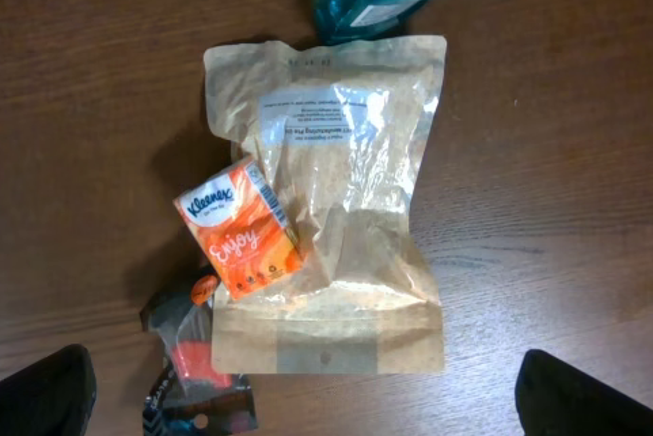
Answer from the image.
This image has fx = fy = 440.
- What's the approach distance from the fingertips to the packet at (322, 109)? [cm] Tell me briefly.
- About 18.9cm.
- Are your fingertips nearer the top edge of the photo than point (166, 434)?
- Yes.
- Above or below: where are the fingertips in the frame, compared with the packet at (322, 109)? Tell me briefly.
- The fingertips appear below the packet at (322, 109) in the frame.
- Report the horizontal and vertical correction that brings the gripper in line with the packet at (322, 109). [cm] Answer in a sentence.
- Adjust 1.0cm right and 1.7cm up.
